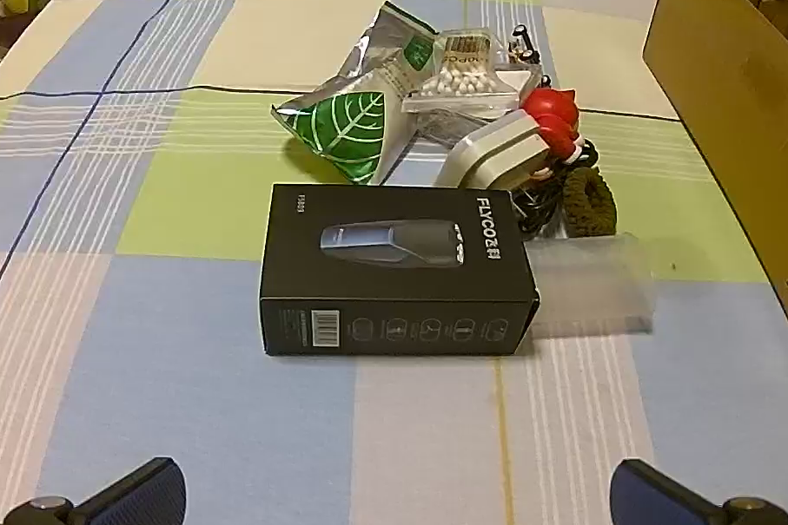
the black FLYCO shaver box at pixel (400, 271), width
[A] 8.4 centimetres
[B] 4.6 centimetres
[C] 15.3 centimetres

[A]

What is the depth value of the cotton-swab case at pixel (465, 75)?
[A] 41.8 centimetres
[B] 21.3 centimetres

[A]

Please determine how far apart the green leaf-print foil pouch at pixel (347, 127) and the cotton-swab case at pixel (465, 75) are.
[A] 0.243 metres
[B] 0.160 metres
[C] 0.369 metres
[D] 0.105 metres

[D]

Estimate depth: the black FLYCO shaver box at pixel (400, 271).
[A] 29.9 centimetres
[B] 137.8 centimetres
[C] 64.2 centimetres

[A]

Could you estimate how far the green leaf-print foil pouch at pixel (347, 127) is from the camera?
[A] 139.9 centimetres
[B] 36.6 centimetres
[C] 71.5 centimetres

[B]

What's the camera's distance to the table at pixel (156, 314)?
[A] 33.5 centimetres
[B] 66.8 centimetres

[A]

